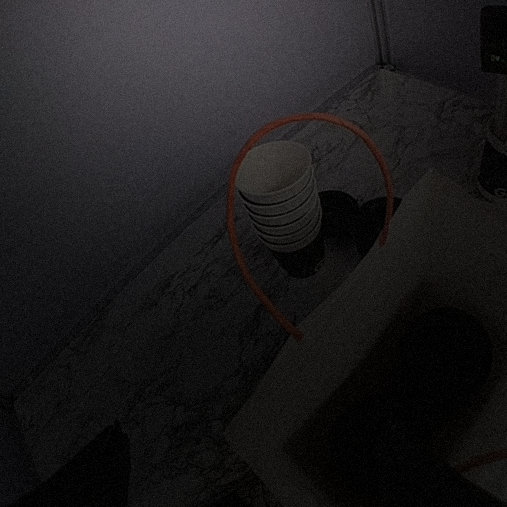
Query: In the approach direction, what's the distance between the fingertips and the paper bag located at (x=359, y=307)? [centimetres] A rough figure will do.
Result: About 13 cm.
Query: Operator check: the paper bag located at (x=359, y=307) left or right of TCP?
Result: Right.
